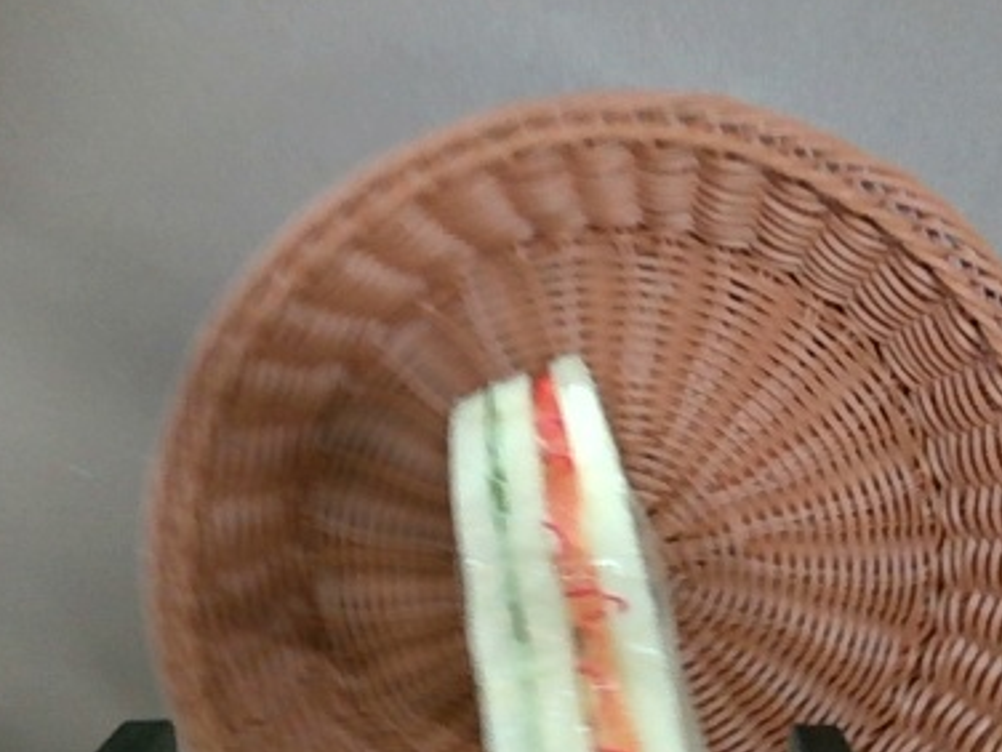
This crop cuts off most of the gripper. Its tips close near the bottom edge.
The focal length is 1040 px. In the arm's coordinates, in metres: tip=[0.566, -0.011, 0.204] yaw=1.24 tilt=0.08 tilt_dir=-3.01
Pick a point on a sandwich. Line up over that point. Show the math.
Sandwich: pixel (574, 622)
Spot straight below the gripper: (538, 556)
Error right in the picture: about 0.010 m
Error up in the picture: about -0.014 m
Picture right, in the arm's axes = (cos(yaw), sin(yaw)) = (cos(1.24), sin(1.24)) = (0.325, 0.946)
Picture up, in the arm's axes = (-sin(yaw), cos(yaw)) = (-0.946, 0.325)
Move = error right * picture right + error up * picture up = 0.010 * (0.325, 0.946) + (-0.014) * (-0.946, 0.325) = (0.016, 0.005) m
Goal = tip + move = (0.566, -0.011) + (0.016, 0.005) = (0.582, -0.006) m
Distance to move = sqrt(0.016^2 + 0.005^2) = 0.017 m
Already lined up (within 0.02 m)? 0.017 < 0.02, so yes
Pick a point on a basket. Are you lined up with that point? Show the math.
Basket: pixel (880, 449)
Spot straight below the gripper: (538, 556)
Error right in the picture: about 0.111 m
Error up in the picture: about 0.021 m
Picture right, in the arm's axes = (cos(yaw), sin(yaw)) = (cos(1.24), sin(1.24)) = (0.325, 0.946)
Picture up, in the arm's axes = (-sin(yaw), cos(yaw)) = (-0.946, 0.325)
Move = error right * picture right + error up * picture up = 0.111 * (0.325, 0.946) + 0.021 * (-0.946, 0.325) = (0.016, 0.112) m
Goal = tip + move = (0.566, -0.011) + (0.016, 0.112) = (0.582, 0.101) m
Distance to move = sqrt(0.016^2 + 0.112^2) = 0.113 m
Lined up (within 0.02 m)? 0.113 >= 0.02, so no
